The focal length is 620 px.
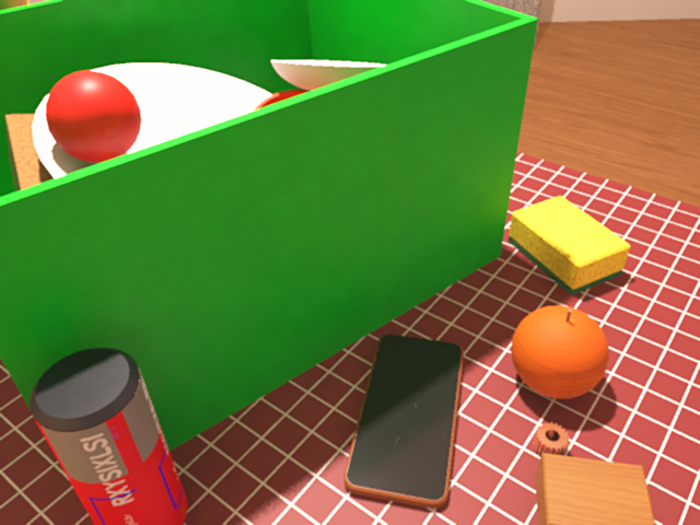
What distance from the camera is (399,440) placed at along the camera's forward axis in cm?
42.6

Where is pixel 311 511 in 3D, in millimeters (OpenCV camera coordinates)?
(-25, 158, 397)

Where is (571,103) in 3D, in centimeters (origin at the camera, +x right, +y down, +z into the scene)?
(84.3, -60.5, 237.4)

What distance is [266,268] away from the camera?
40.5 cm

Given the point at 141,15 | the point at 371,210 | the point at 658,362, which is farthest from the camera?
the point at 141,15

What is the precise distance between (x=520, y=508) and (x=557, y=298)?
0.207 m

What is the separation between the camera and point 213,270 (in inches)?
14.88

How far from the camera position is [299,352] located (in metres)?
0.471

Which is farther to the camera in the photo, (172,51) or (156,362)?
(172,51)

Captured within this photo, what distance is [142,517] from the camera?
1.153ft

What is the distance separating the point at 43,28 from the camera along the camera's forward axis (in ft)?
1.710

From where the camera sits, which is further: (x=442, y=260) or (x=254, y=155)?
(x=442, y=260)

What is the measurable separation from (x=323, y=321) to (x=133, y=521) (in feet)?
0.611

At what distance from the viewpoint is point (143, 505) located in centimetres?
34.7

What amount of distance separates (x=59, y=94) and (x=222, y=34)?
0.849 feet

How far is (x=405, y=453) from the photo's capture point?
1.372 feet
